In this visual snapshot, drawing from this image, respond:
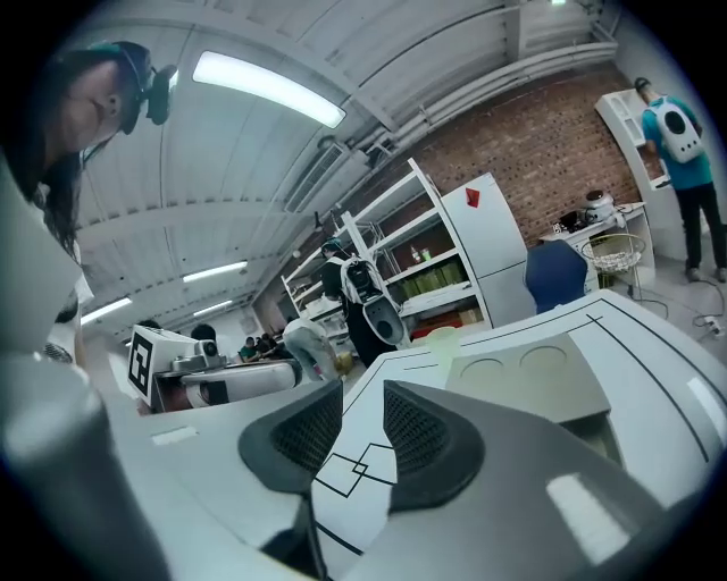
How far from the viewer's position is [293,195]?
213.0 centimetres

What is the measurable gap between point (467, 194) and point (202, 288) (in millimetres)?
5408

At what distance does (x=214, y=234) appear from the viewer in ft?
7.020

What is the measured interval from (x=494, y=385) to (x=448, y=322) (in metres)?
1.899

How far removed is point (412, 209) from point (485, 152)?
118.9 cm

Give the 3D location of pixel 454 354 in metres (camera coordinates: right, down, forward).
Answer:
(0.211, 0.140, 0.357)

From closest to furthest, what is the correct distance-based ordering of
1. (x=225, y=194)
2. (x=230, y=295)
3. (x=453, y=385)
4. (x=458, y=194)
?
(x=453, y=385), (x=458, y=194), (x=225, y=194), (x=230, y=295)

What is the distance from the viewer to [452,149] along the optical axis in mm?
1631

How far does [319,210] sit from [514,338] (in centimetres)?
304.2

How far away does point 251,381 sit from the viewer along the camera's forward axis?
0.395 ft

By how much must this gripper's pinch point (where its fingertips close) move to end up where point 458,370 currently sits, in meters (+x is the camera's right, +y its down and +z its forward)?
(0.191, 0.095, 0.186)

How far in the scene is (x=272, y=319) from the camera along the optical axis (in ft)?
16.361

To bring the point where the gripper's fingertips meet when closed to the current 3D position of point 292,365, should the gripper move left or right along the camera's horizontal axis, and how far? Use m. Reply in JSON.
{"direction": "left", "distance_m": 0.056}

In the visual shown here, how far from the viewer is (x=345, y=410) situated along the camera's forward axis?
407 mm

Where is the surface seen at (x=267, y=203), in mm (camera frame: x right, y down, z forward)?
(-1432, -1358, 2204)

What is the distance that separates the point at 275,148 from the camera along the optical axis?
143.5 cm

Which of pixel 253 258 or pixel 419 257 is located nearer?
pixel 419 257

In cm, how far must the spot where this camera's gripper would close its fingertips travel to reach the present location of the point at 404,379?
39.7

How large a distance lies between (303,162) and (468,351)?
2.584 metres

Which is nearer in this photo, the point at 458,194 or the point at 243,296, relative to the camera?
the point at 458,194

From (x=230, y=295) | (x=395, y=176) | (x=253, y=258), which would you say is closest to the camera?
(x=395, y=176)

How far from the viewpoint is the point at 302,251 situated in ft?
12.046

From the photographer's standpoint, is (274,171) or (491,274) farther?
(274,171)

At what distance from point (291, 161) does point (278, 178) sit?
1.021 feet

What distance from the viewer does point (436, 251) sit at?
2115 millimetres

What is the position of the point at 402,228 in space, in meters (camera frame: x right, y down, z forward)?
(0.408, -0.680, 1.691)

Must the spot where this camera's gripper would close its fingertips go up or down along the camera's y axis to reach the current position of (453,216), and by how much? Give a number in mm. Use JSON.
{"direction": "up", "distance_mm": 789}
